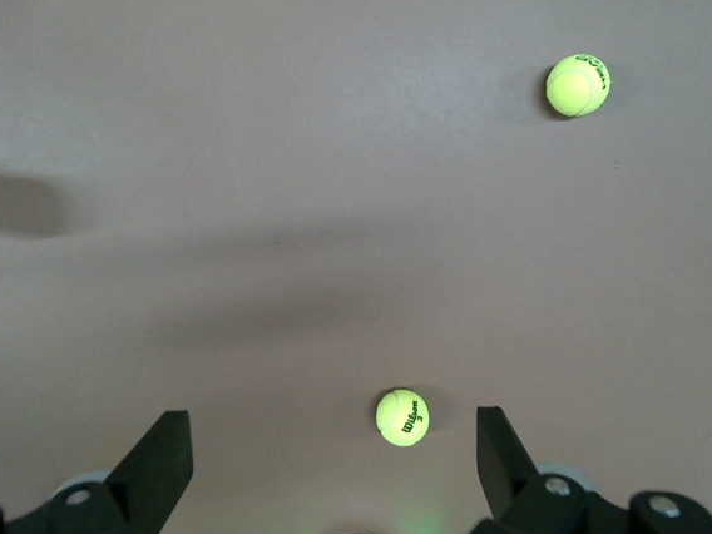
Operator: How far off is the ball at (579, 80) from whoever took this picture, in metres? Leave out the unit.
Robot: 0.519
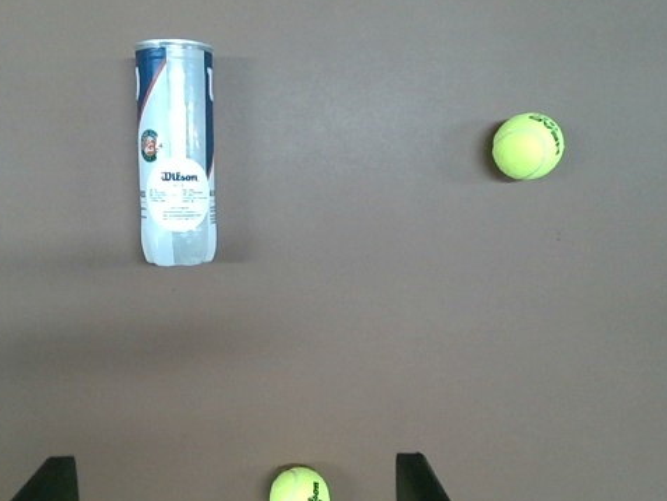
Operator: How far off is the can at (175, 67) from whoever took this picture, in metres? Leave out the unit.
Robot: 0.491
